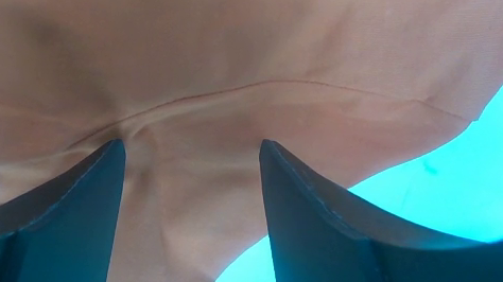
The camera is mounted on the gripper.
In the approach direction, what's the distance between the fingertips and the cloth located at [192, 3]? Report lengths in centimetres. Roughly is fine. 3 centimetres
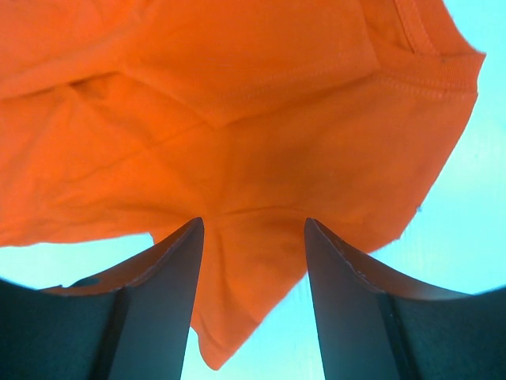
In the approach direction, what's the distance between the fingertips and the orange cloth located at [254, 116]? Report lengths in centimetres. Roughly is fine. 11 centimetres
